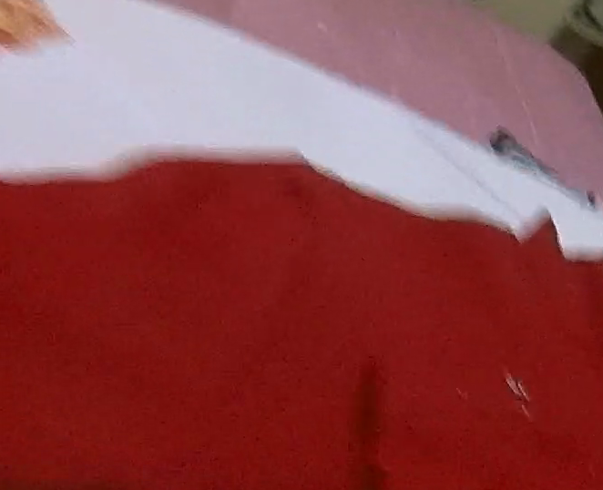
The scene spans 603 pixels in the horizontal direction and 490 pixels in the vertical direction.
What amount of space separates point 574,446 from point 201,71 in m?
0.257

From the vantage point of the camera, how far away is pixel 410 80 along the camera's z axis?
1.167m

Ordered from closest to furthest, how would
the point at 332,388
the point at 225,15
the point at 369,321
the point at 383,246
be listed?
the point at 332,388
the point at 369,321
the point at 383,246
the point at 225,15

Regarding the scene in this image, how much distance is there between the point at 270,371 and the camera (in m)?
0.207

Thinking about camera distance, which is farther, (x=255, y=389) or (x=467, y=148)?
(x=467, y=148)

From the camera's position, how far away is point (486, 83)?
4.459 ft

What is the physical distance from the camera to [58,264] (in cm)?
20.6

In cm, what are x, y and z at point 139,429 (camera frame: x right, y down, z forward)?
(-4.3, 4.7, 17.1)

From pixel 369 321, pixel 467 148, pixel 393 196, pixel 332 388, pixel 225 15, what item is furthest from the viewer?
pixel 225 15

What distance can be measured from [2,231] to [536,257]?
9.82 inches

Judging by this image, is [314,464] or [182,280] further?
[182,280]

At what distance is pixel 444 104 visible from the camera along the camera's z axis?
3.787 ft

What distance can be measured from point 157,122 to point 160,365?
0.142 metres

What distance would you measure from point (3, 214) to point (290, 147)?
0.153 meters

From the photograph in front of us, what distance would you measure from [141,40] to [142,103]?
0.216 ft

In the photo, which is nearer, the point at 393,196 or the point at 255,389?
the point at 255,389

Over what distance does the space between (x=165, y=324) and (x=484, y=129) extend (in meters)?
1.032

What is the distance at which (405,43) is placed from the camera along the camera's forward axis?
1.324 m

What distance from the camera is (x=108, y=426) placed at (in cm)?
16.8

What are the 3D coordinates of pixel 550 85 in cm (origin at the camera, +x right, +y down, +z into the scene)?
(61.3, -43.0, 163.2)

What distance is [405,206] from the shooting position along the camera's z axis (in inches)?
12.56

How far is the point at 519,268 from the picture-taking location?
1.047 ft

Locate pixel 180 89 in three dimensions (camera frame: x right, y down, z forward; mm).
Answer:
(-60, -78, 328)
